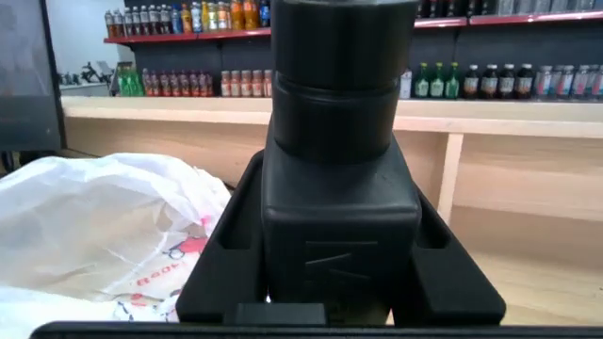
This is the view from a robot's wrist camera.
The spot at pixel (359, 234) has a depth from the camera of 68 millimetres.
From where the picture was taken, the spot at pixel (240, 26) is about 1993 millimetres away.
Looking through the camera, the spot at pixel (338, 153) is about 75 millimetres away.
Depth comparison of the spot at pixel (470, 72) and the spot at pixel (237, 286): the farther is the spot at pixel (470, 72).
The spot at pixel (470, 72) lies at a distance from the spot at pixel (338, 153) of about 1944 millimetres.
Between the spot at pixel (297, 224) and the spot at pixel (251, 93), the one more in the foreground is the spot at pixel (297, 224).
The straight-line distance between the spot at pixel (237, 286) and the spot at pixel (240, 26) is 2182 millimetres.
